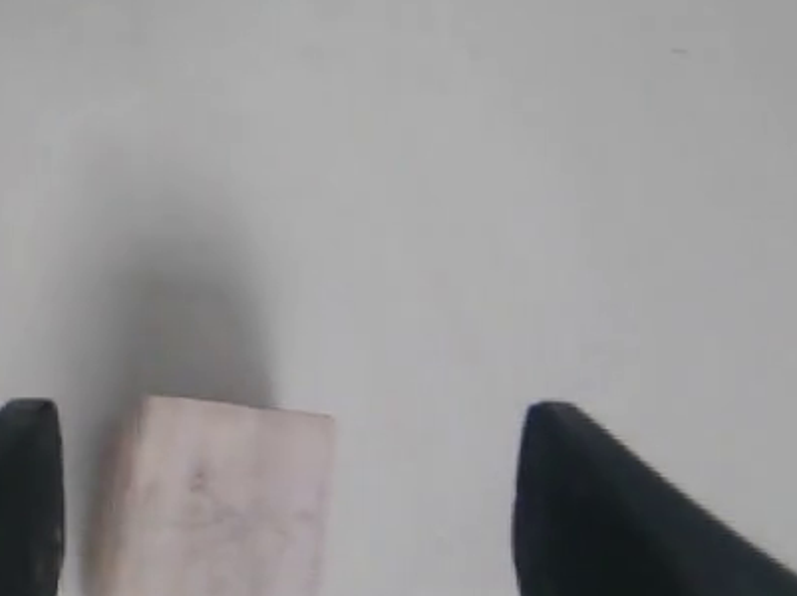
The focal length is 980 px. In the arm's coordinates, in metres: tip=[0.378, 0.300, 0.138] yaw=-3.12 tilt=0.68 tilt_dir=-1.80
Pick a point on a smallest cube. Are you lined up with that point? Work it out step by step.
Smallest cube: pixel (217, 487)
Where the gripper would land if lowered vertically: (186, 487)
Offset right in the image ≈ 0.007 m
Offset up in the image ≈ 0.000 m
Image right, in the arm's axes = (cos(yaw), sin(yaw)) = (cos(-3.12), sin(-3.12)) = (-1.000, -0.022)
Image up, in the arm's axes = (-sin(yaw), cos(yaw)) = (0.022, -1.000)
Move = offset right * image right + offset up * image up = 0.007 * (-1.000, -0.022) + 0.000 * (0.022, -1.000) = (-0.007, 0.000) m
Goal = tip + move = (0.378, 0.300) + (-0.007, 0.000) = (0.371, 0.300) m
Length of the move = sqrt((-0.007)^2 + 0.000^2) = 0.007 m
Lined up (within 0.02 m)? 0.007 < 0.02, so yes
